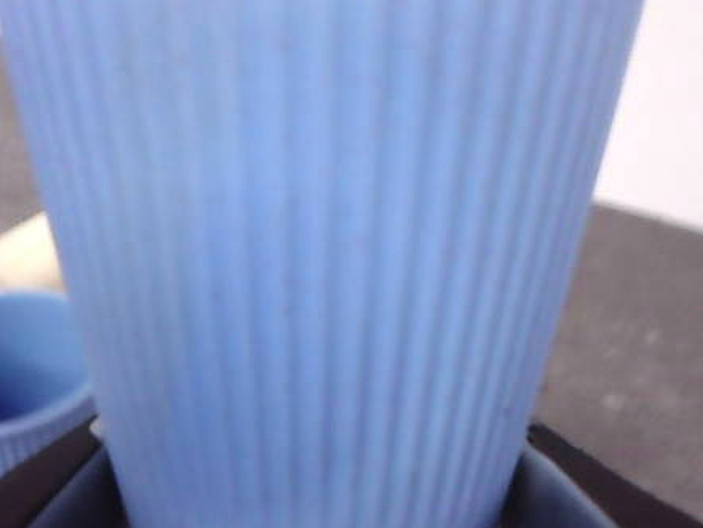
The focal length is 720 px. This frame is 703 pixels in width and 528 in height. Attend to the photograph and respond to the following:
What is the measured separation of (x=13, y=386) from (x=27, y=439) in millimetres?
85

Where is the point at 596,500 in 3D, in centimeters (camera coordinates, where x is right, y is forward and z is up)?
(2.8, 8.4, -2.7)

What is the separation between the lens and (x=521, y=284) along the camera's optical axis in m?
0.069

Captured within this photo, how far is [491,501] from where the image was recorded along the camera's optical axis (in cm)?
9.1

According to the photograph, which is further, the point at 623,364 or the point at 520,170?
the point at 623,364

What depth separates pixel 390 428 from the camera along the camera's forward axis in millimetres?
71

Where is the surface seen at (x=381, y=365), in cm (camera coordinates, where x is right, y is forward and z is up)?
(0.3, 6.6, -0.9)

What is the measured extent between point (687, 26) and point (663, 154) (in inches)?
4.18

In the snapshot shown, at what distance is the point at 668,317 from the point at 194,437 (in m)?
0.511

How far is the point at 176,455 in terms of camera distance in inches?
2.95

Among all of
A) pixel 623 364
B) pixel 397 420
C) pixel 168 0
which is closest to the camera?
pixel 168 0

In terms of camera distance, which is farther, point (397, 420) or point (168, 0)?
point (397, 420)

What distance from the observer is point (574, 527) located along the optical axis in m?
0.086

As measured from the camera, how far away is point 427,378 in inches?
2.72

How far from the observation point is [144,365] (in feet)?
0.228

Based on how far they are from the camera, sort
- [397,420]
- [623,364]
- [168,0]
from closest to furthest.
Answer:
[168,0] < [397,420] < [623,364]

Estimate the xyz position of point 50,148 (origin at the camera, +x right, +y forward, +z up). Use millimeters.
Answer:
(-27, 64, 10)

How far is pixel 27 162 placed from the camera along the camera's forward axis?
2.001 ft

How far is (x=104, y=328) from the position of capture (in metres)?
0.071

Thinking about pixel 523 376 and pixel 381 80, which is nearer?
pixel 381 80

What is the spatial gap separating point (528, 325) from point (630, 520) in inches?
0.99
